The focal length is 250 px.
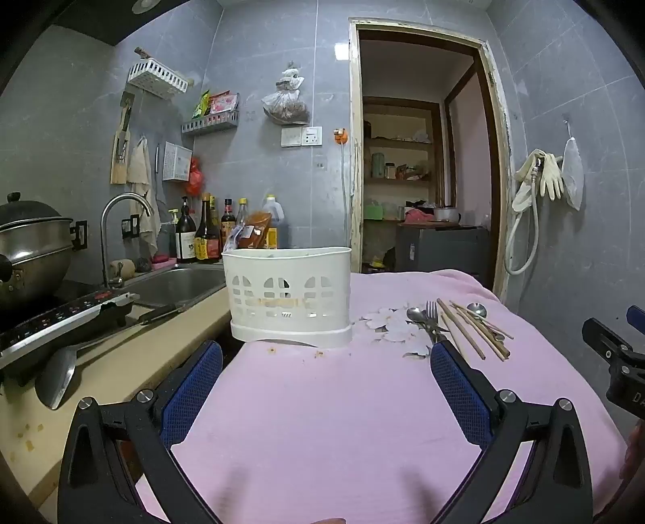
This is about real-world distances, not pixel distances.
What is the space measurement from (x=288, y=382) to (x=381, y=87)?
2501mm

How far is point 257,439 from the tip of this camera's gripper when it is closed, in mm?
120

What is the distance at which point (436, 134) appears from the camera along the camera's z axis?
1.87 meters

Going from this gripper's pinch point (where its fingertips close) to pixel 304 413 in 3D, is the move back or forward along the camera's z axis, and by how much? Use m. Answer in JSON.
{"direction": "forward", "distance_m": 0.068}

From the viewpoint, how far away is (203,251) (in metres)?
0.83

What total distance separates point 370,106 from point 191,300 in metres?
2.34

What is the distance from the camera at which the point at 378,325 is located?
0.39m

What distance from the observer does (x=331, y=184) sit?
3.103ft

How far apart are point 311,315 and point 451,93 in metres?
2.27

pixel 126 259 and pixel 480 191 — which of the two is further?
pixel 480 191

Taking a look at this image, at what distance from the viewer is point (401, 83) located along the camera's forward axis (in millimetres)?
1767

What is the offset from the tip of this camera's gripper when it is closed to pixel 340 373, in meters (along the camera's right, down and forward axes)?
(0.019, 0.080, 0.135)

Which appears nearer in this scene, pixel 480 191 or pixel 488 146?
pixel 488 146

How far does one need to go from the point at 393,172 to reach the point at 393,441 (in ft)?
7.51

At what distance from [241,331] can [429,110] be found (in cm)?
247.4

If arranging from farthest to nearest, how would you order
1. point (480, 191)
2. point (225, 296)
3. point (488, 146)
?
point (480, 191) → point (488, 146) → point (225, 296)

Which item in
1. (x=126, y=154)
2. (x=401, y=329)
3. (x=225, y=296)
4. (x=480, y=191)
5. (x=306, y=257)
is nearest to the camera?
(x=306, y=257)

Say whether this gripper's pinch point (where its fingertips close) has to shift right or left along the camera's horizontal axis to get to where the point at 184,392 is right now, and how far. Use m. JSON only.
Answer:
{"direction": "left", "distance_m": 0.050}

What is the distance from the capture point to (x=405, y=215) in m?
1.99

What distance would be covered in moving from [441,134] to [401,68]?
2.389 feet

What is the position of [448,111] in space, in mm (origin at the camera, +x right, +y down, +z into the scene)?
(1131, -1451, 1683)

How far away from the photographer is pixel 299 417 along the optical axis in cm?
19.3

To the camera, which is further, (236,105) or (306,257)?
(236,105)

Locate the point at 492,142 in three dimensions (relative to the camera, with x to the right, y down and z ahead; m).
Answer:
(0.834, -0.645, 0.891)

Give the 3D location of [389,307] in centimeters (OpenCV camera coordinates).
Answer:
(12.6, 6.9, 46.0)

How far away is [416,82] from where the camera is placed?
5.606 ft

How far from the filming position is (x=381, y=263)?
214.0 cm
